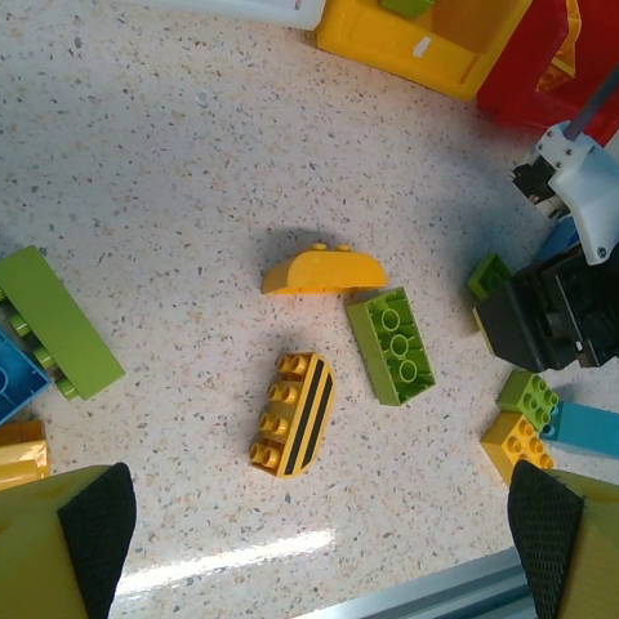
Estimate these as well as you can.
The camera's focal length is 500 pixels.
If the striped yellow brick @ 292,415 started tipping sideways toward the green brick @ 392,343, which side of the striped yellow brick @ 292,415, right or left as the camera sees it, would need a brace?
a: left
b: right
b

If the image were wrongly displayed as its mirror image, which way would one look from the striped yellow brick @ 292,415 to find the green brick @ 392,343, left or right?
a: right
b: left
b

